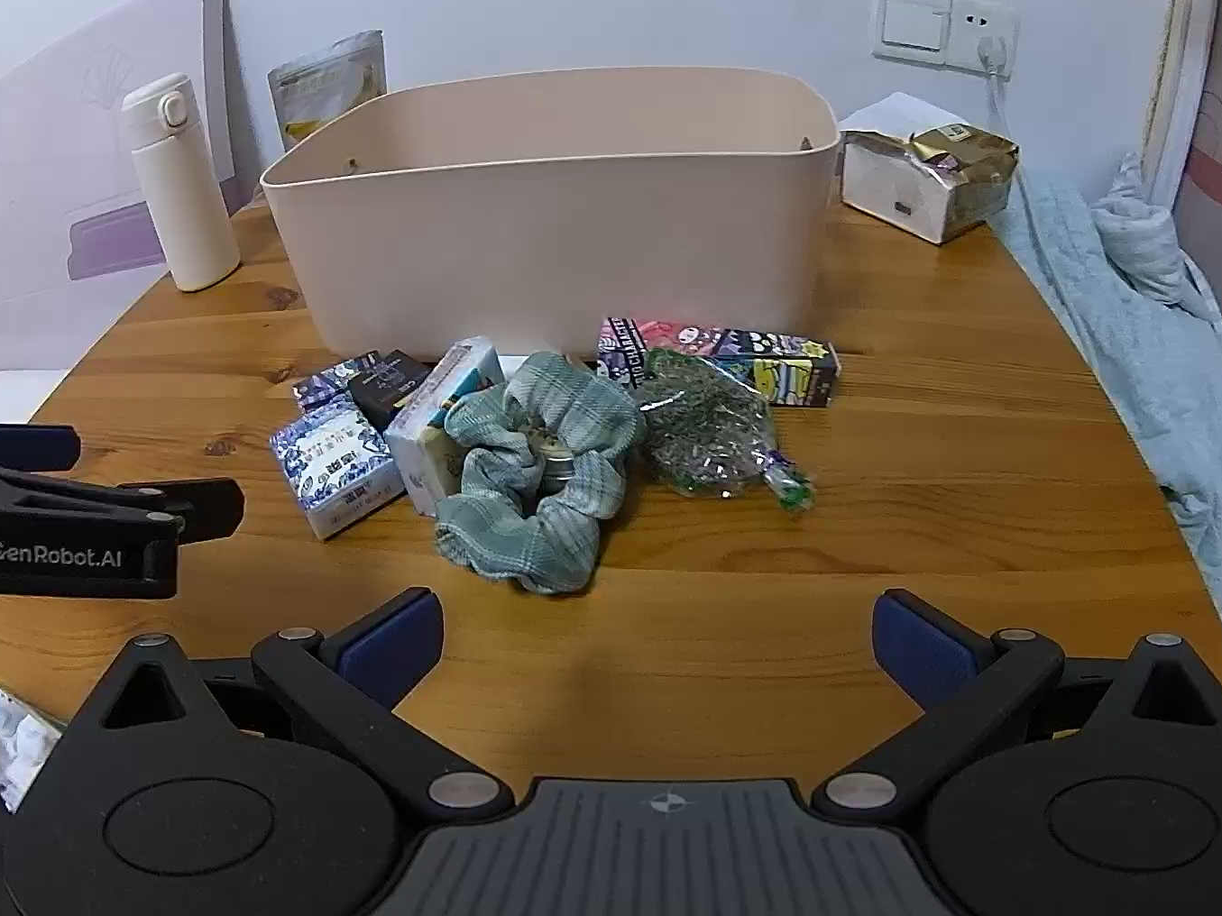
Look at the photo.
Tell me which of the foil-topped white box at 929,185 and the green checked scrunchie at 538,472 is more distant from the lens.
The foil-topped white box
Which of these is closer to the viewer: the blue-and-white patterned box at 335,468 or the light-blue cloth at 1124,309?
The blue-and-white patterned box
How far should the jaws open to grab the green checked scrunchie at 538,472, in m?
0.063 metres
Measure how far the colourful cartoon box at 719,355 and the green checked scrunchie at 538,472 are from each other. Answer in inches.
4.0 inches
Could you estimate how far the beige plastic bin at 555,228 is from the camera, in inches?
11.1 inches
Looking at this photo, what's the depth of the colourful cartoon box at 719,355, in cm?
30.6 centimetres
